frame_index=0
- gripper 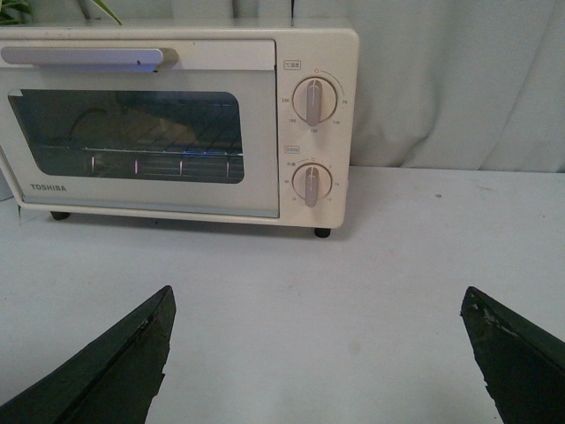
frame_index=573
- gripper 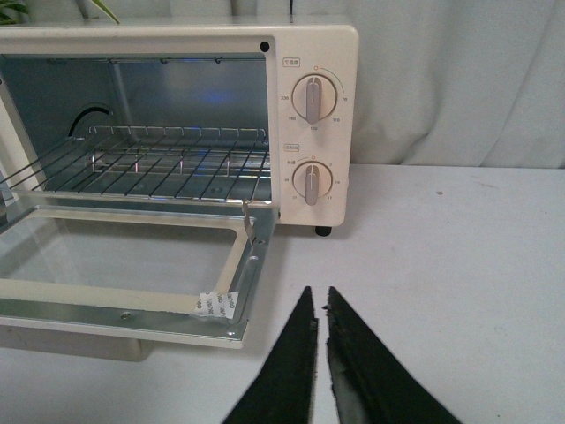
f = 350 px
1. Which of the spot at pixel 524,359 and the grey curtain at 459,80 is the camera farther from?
the grey curtain at 459,80
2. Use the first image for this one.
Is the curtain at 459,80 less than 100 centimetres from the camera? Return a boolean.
true
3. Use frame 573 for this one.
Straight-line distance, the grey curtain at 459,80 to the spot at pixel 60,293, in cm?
around 49.3 centimetres
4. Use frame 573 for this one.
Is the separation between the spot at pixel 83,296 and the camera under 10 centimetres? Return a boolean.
false
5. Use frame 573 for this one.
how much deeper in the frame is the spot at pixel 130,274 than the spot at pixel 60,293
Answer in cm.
around 7.3 centimetres
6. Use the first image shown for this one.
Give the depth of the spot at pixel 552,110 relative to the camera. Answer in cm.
around 46.1 centimetres
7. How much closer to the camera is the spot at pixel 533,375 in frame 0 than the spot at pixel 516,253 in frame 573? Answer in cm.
27.9 centimetres
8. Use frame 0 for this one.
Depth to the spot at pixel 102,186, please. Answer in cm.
around 35.7 centimetres
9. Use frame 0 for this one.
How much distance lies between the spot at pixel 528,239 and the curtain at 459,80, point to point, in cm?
around 21.6 centimetres
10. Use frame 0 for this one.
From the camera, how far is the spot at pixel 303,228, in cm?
around 39.6 centimetres
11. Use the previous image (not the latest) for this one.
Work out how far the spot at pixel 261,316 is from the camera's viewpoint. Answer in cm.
around 28.7 centimetres
